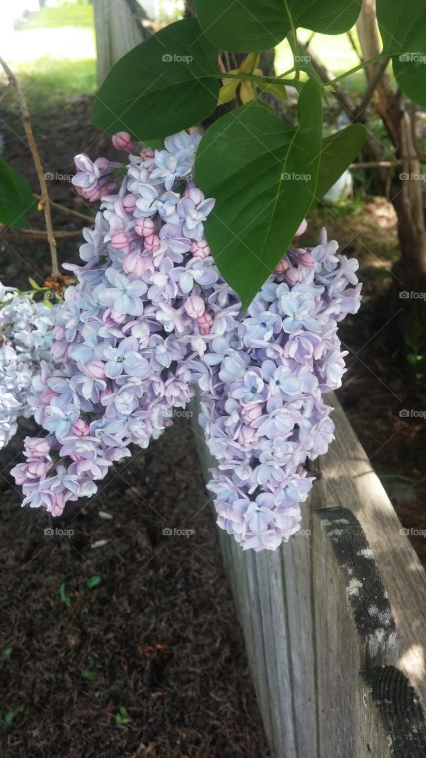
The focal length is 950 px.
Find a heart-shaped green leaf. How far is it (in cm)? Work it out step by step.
Location: (259, 186)
Opposite edges: (243, 307), (307, 82)
Size in pixels = √((307 − 243)² + (307 − 82)²) = 234 px
True size ≈ 9.0 cm
Depth = focal length × true size ÷ size in pixels = 950 × 9.0 ÷ 234 = 36.5 cm
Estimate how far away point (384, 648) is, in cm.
38.6
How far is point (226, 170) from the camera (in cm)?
36.4
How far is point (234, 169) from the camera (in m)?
0.364
